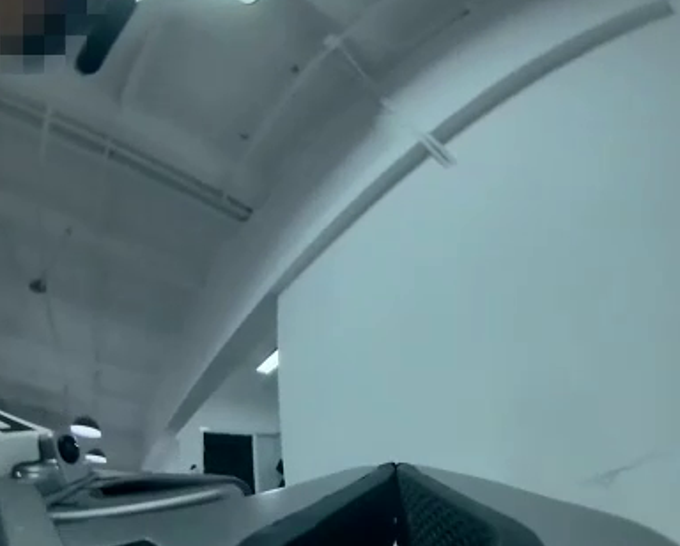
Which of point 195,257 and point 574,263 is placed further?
point 195,257

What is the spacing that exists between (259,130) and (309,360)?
1.761m

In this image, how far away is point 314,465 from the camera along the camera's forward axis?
728mm

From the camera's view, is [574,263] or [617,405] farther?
[574,263]

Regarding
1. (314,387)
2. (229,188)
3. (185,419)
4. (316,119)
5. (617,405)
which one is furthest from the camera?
(185,419)

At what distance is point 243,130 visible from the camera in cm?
195.6

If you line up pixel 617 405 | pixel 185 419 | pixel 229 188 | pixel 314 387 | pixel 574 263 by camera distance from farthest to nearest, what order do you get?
pixel 185 419 → pixel 229 188 → pixel 314 387 → pixel 574 263 → pixel 617 405

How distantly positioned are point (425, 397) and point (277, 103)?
6.752 ft

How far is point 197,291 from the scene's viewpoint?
311.2cm

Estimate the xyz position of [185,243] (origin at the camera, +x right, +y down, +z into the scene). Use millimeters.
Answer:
(-1576, -340, 2711)

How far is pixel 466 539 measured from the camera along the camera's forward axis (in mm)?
46

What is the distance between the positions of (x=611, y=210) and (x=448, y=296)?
42.9 centimetres

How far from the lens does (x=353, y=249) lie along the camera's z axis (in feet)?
3.412

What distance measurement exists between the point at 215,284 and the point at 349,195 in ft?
5.947

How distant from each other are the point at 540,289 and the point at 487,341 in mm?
159

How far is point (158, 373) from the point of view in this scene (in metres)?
3.743

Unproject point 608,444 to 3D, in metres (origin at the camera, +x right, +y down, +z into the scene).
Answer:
(0.429, 0.259, 0.236)

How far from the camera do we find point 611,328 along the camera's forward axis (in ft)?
1.043

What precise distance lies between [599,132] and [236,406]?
4.702 m

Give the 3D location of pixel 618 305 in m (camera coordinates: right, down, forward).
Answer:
(0.496, 0.030, 0.323)

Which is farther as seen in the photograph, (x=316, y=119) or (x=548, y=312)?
(x=316, y=119)

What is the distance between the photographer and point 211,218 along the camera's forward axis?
2567 millimetres

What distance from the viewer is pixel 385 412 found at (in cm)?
61.8
